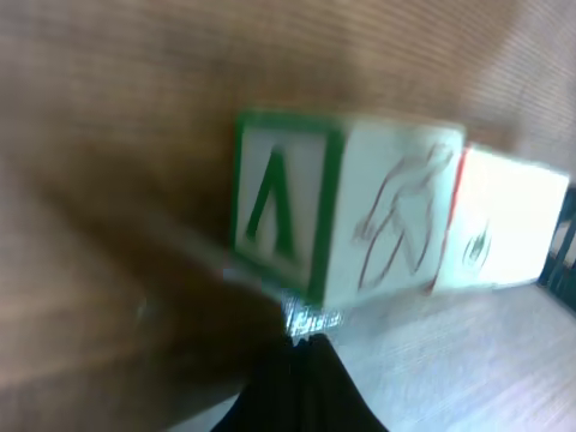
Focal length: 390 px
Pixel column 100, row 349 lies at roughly 7.0 centimeters from the camera.
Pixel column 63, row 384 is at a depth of 6.8 centimeters.
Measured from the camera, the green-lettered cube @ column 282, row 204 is 6.3 centimeters away.
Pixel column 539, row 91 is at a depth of 14.9 centimeters.
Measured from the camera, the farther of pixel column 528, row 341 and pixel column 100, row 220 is pixel column 528, row 341.
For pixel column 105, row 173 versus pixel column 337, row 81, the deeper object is pixel column 337, row 81.
